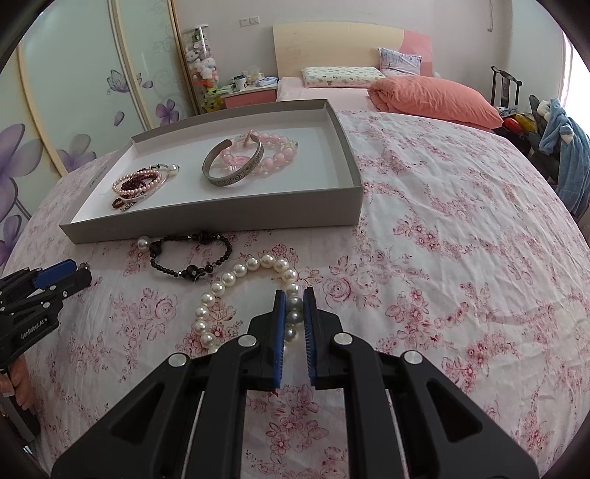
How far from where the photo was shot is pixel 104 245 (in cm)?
17.4

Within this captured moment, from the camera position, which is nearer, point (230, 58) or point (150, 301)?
point (150, 301)

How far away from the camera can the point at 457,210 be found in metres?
0.163

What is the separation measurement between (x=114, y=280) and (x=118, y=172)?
0.218 meters

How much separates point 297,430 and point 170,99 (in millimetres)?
2138

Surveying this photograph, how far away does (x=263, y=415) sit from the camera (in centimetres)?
8.8

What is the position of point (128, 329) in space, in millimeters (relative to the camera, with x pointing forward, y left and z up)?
(120, 118, -64)

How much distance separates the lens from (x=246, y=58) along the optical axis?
1.572 meters

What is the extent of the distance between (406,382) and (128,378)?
6.15 inches

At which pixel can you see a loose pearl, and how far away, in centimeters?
(142, 243), 16.1 centimeters

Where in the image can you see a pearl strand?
(229, 280)

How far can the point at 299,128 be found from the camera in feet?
0.897

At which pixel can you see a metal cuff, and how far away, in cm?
[232,166], 21.4 cm

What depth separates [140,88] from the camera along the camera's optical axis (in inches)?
40.86

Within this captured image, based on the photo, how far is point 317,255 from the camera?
149mm

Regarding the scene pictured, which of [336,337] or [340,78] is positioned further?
[340,78]

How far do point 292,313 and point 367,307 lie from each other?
0.143 feet

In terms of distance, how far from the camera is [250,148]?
0.240 m

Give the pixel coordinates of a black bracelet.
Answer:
[191,254]

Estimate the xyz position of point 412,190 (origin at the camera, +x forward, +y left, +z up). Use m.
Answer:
(0.183, -0.106, 0.044)

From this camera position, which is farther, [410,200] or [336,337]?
[410,200]
